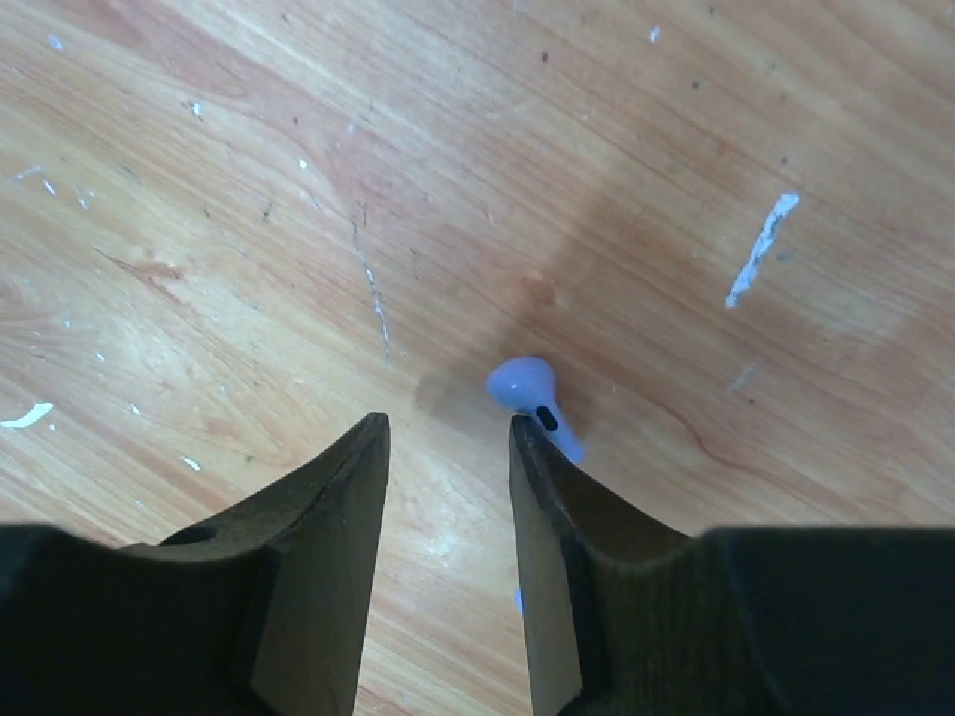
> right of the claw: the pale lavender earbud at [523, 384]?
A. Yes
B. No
A.
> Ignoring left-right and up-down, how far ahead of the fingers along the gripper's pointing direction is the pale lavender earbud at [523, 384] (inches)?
0.3 in
